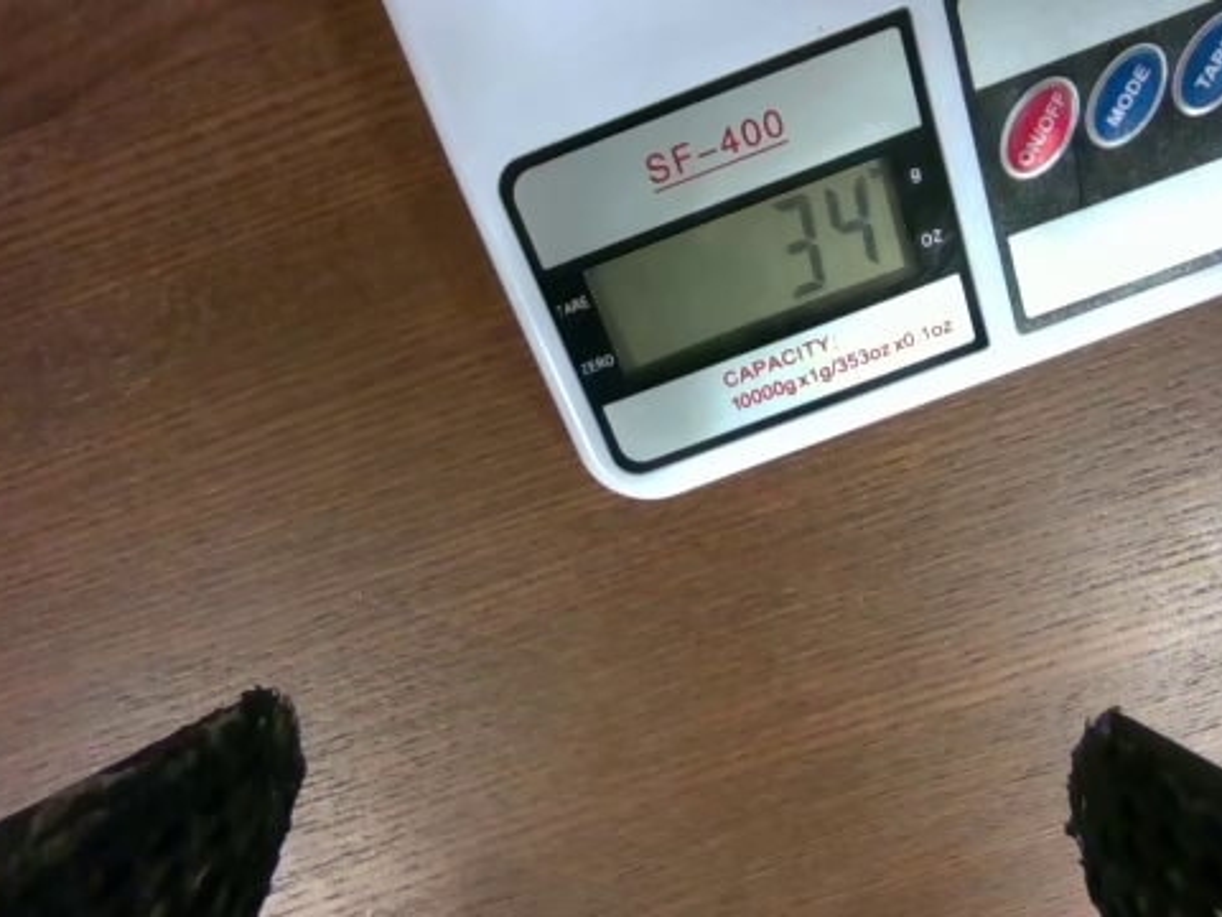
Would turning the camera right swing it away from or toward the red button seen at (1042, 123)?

toward

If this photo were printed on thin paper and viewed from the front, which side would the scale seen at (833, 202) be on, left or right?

right

